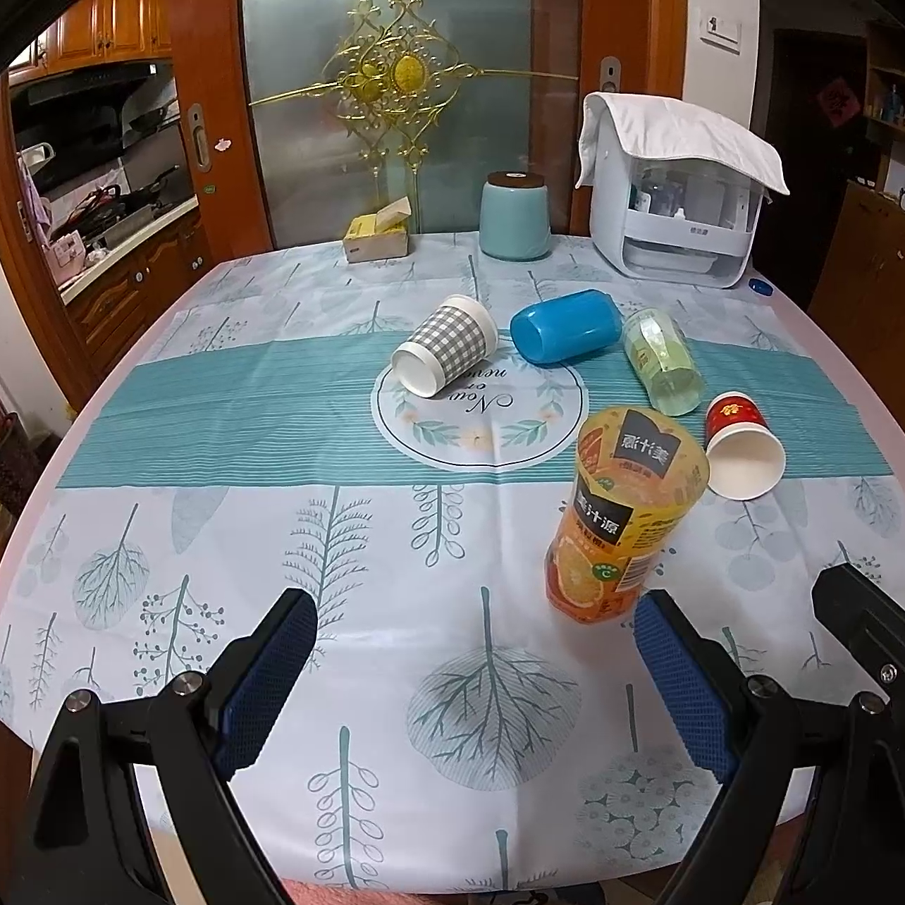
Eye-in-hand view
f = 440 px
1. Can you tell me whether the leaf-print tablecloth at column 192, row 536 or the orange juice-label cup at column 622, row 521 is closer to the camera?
The orange juice-label cup
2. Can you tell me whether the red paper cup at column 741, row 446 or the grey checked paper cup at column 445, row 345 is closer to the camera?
The red paper cup
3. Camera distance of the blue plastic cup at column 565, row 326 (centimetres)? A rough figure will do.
40 centimetres
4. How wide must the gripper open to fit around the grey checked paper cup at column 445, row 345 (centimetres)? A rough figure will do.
6 centimetres
